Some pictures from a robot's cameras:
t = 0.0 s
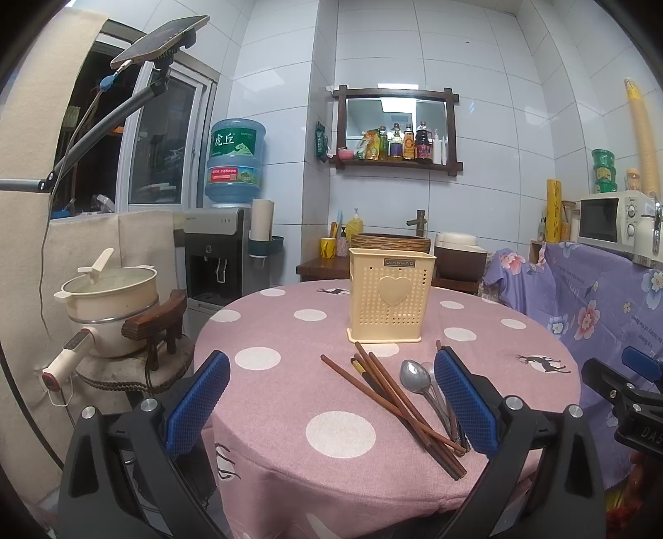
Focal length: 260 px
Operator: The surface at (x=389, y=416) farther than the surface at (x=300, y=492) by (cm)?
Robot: 8.6
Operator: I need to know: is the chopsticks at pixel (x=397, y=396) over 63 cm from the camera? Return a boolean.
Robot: false
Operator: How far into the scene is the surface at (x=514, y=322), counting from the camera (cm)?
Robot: 50.5
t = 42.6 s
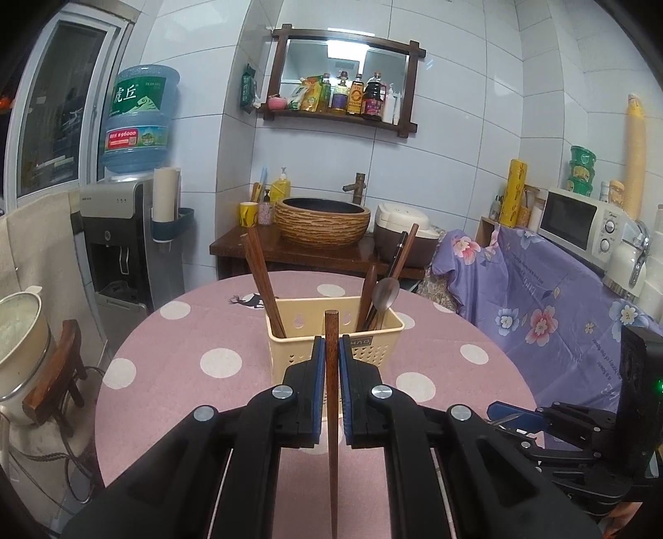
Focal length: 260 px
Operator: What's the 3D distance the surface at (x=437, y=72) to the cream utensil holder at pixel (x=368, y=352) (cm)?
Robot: 143.1
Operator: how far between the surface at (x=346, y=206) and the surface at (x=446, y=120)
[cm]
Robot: 73.5
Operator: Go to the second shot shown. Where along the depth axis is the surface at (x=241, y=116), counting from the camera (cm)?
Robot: 85.8
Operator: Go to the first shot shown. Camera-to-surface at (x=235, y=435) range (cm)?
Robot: 20.5
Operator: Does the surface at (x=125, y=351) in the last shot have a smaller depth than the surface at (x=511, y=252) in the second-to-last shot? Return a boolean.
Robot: true
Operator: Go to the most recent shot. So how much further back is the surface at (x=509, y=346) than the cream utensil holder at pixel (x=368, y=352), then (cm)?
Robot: 55.1
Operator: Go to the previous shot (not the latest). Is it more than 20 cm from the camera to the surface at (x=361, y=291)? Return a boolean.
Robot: true
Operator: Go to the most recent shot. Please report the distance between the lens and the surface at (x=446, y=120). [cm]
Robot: 104.4
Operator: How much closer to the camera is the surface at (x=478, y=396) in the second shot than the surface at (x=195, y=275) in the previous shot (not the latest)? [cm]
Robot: 69.2
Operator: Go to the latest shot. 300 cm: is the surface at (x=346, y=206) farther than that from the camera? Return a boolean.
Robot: false
